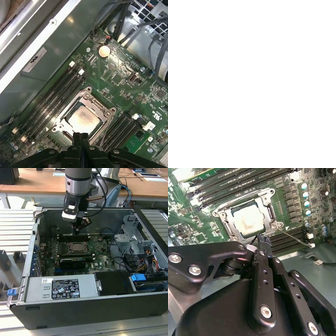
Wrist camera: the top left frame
The distance of the spot at pixel column 103, row 9 from the cpu cover @ column 100, row 110 is about 16 centimeters.
The distance of the spot at pixel column 4, row 126 from the spot at pixel column 117, row 123 is about 19 centimeters.
The distance of the spot at pixel column 80, row 78 from the spot at pixel column 93, row 146 is about 14 centimeters.
The distance of the spot at pixel column 56, row 83 from the spot at pixel column 7, row 57 is about 15 centimeters.
Along the optical axis, the cpu cover @ column 100, row 110 lies beyond the spot at pixel column 103, row 9 by 3 centimeters.
